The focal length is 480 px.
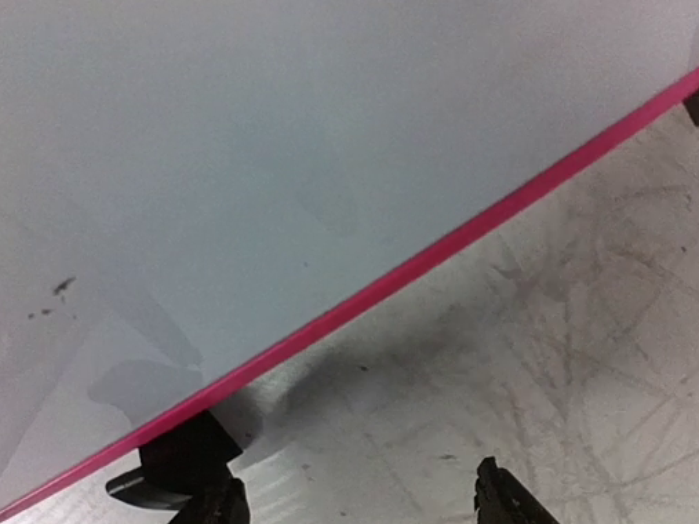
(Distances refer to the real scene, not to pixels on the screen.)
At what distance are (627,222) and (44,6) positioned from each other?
0.172m

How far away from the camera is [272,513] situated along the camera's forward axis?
119 mm

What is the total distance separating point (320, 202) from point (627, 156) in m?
0.078

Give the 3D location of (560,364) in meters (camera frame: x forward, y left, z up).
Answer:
(0.109, -0.053, -0.026)

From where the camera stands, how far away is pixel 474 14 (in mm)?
100

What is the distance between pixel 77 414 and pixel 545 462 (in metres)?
0.130

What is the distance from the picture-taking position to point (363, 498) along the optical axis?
116mm

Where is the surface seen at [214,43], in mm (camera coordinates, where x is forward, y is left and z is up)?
(105, 33, 53)

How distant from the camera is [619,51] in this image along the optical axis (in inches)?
3.89

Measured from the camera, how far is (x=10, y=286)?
0.114 metres

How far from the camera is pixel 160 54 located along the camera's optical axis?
10.6 cm

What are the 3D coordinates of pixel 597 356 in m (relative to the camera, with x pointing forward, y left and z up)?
(0.108, -0.063, -0.024)

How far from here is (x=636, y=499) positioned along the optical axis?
111 mm

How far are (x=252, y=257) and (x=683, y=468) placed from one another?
138 mm

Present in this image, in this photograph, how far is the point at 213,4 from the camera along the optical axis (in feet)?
0.339

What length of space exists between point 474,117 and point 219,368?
85mm

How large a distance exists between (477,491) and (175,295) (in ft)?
0.289

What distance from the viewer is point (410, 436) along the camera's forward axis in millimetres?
114
